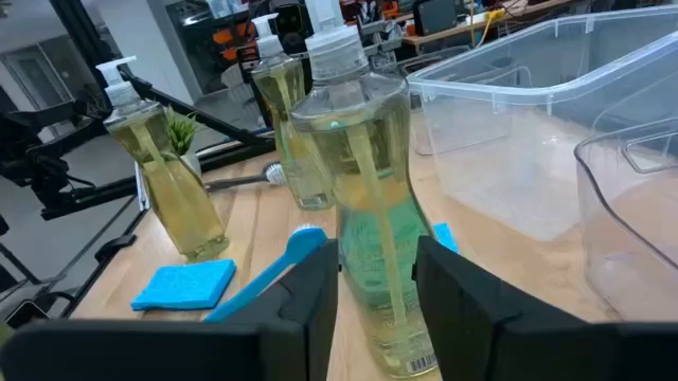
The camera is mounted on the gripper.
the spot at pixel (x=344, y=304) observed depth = 11in
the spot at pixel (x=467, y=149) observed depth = 14in
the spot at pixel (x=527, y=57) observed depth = 18in
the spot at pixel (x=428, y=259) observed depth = 4in
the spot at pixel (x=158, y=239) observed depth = 18in
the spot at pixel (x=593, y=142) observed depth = 11in
